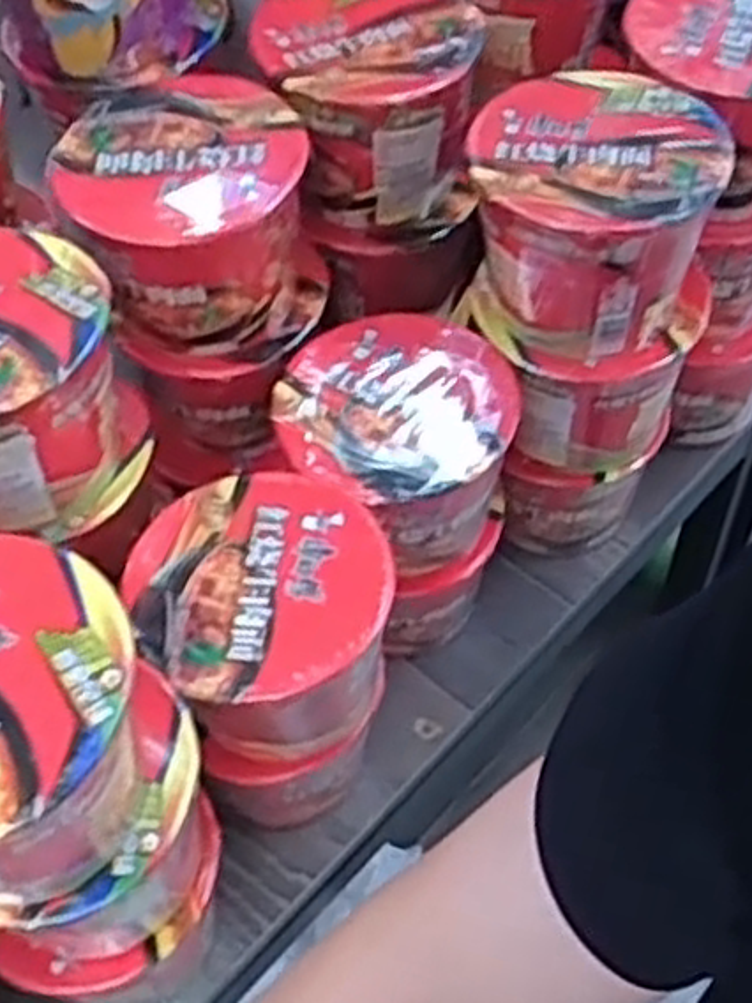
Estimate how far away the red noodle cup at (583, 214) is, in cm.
66.3
